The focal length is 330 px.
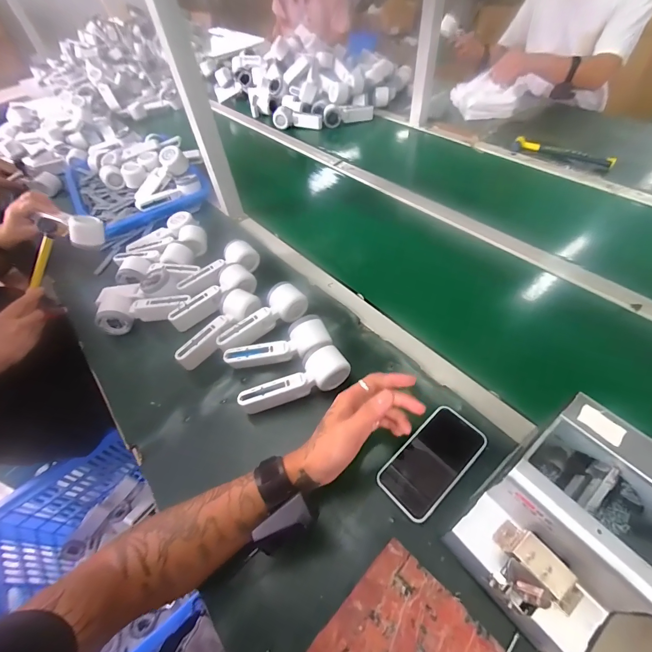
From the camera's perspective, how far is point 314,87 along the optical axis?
113.8 cm

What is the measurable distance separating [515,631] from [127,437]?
0.53 meters

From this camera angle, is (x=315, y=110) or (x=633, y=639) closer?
(x=633, y=639)

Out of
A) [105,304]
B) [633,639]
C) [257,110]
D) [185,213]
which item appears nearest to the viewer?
[633,639]

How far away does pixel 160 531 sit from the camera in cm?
35.6

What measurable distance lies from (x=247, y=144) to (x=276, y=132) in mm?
408

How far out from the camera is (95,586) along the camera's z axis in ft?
1.00

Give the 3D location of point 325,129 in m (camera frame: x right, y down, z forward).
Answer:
(-0.003, -0.679, 1.155)

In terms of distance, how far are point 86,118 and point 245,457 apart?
4.181 ft

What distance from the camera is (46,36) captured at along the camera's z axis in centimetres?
145.9

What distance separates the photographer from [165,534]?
0.35 meters

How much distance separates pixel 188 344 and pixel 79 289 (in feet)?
1.23

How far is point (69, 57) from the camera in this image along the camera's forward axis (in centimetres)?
150.1

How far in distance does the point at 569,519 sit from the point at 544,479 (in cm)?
3.2

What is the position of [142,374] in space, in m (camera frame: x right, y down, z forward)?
(-0.326, 0.086, 0.595)

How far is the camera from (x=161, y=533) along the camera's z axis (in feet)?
1.16

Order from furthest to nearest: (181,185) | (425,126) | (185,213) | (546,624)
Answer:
(425,126) > (181,185) > (185,213) > (546,624)

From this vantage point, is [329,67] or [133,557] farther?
[329,67]

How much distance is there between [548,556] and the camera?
0.29 m

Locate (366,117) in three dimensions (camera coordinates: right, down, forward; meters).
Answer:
(0.139, -0.706, 1.131)

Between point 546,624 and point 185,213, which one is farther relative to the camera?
point 185,213

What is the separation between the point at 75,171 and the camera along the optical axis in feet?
3.16

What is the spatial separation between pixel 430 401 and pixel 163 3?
0.77 metres
